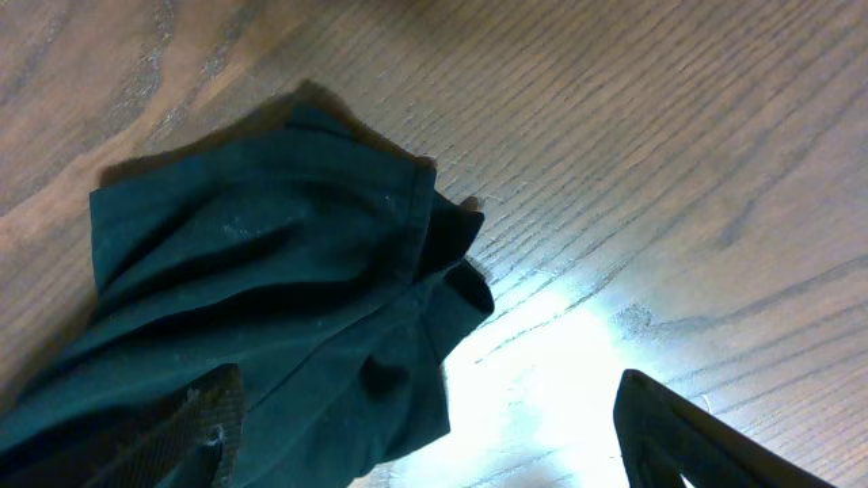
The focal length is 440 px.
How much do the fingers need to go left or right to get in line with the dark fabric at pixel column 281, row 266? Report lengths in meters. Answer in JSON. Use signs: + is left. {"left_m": 0.065}
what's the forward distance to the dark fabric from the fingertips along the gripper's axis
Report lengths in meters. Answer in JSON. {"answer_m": 0.098}
